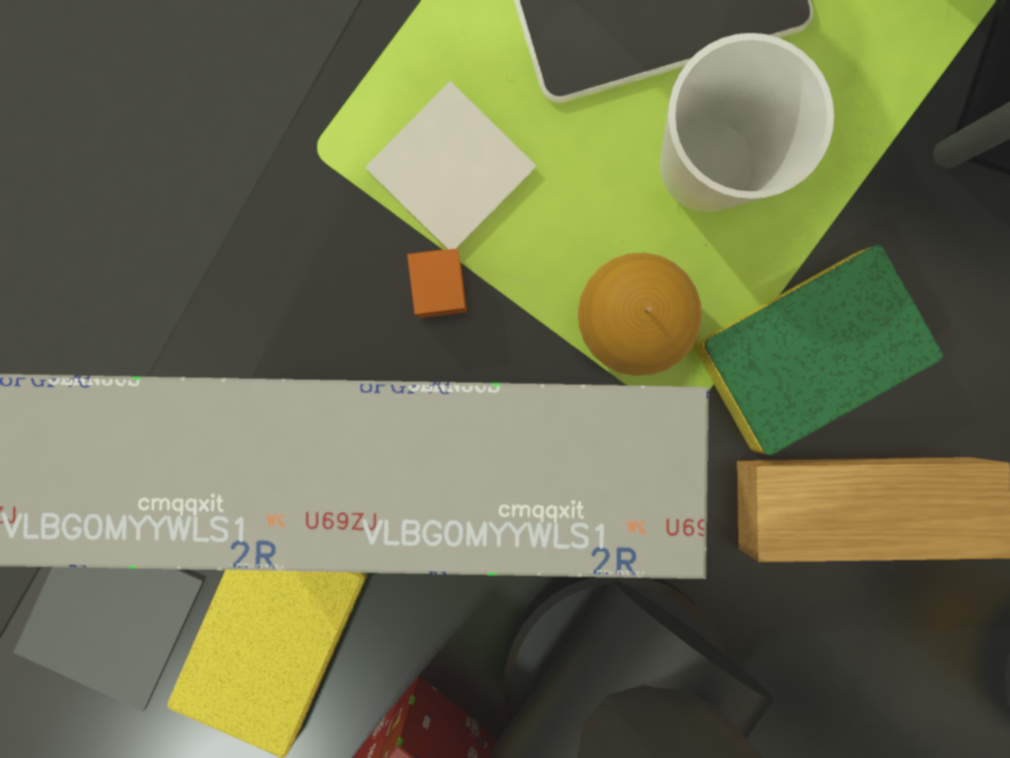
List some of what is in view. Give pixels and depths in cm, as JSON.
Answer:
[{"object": "sponge", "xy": [265, 652], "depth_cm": 59.1}, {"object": "tile", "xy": [109, 627], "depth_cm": 61.0}]

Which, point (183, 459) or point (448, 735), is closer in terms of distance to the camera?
point (183, 459)

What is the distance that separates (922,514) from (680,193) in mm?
205

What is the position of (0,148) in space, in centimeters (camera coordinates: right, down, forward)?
(-70.1, -32.0, 155.9)

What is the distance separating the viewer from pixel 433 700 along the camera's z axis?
59.2cm

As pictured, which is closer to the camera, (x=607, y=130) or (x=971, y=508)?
(x=971, y=508)

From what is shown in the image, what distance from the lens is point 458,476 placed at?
1.005 ft

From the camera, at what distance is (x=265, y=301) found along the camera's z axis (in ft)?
2.025

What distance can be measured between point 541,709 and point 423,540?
0.748 feet

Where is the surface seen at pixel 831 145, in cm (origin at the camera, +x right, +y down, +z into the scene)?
(18.0, -12.8, 61.7)

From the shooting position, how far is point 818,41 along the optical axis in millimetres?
617

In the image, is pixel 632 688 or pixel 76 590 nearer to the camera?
pixel 632 688

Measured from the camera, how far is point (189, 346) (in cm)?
61.7

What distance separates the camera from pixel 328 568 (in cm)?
30.6

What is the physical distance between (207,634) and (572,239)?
28.8cm

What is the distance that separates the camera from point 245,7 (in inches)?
61.46

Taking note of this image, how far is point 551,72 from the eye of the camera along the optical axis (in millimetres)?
609

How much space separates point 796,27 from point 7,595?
135.8 cm
